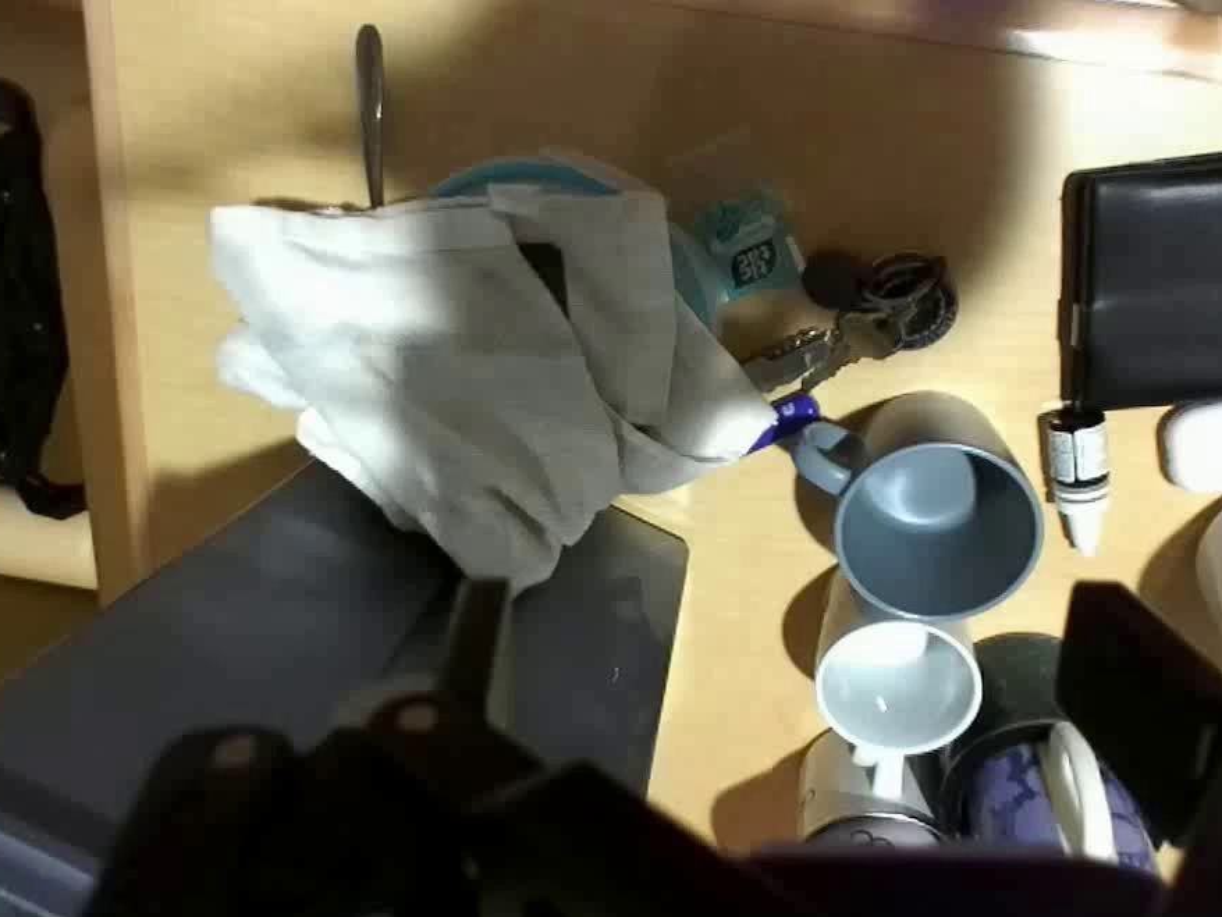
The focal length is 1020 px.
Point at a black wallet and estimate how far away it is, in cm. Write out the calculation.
Pixel: (1179, 224)
Opposite edges: (1180, 159), (1180, 402)
Span in the image = 402 - 159 = 243 px
Physical span: about 10.8 cm
Depth = focal length * physical span / span in the image = 1020 * 10.8 / 243 = 45.3 cm
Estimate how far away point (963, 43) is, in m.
0.45
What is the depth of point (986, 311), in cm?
48.9
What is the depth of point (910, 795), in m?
0.54
